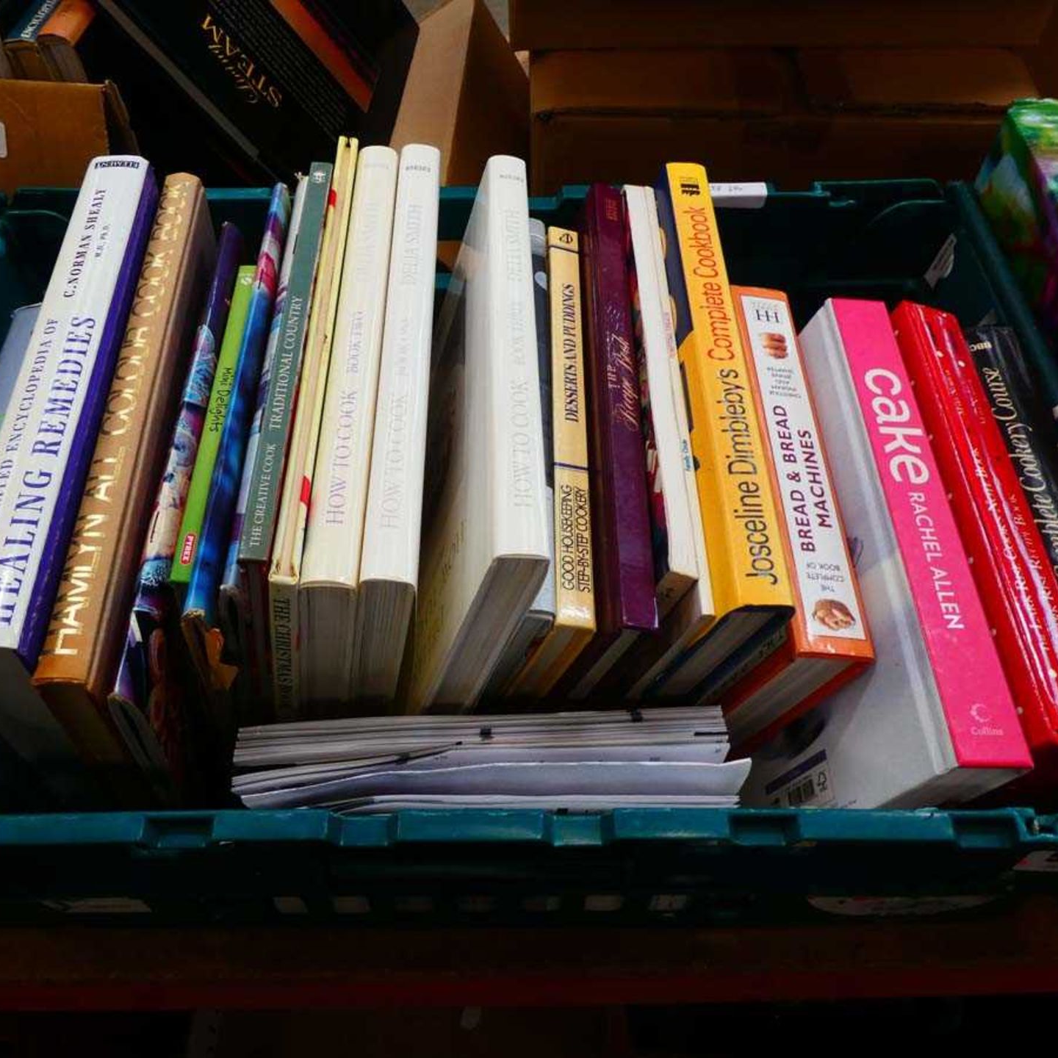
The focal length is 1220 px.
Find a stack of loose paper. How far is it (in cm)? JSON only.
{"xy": [492, 762], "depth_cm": 61.3}
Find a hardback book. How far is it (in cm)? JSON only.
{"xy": [45, 464], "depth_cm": 55.9}
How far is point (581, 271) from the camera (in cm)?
69.9
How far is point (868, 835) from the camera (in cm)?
54.3
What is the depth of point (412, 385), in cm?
57.7
